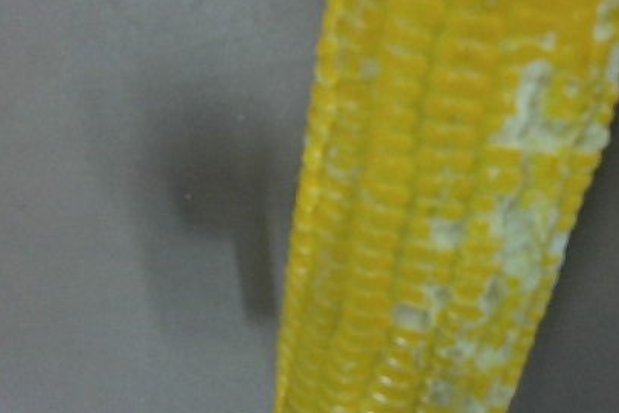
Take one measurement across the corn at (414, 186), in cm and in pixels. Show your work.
Real size ≈ 4.8 cm
Edges: (302, 166), (575, 216)
Size in pixels = √((575 - 302)² + (216 - 166)²) = 278 px
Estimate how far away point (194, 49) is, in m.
0.140
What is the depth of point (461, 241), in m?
0.117
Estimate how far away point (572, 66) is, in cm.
10.6
